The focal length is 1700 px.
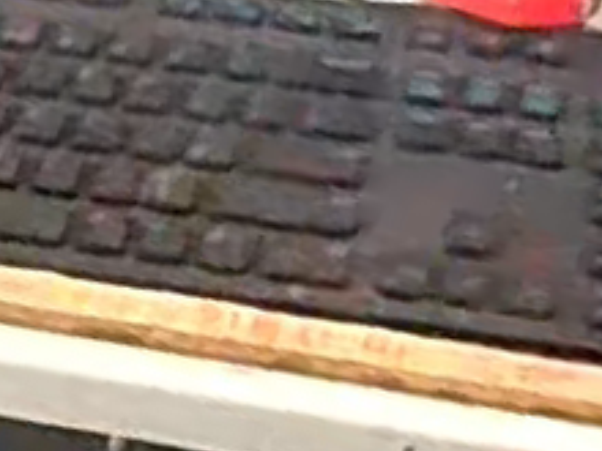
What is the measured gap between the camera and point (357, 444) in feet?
1.709

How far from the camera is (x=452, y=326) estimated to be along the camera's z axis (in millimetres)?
523

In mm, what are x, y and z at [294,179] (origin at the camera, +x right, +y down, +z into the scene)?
(-2, -15, 548)

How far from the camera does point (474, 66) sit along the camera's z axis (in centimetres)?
58.2

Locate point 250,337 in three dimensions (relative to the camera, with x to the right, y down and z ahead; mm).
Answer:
(-15, 34, 515)

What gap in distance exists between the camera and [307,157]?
21.82 inches

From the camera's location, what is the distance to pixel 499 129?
567mm

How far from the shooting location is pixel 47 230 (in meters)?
0.533

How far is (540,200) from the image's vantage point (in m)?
0.553

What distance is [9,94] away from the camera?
0.560 meters

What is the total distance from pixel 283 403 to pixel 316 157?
0.085 meters

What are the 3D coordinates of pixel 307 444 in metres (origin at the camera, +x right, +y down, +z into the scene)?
(0.002, 0.067, 0.523)

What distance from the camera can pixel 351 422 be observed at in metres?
0.519
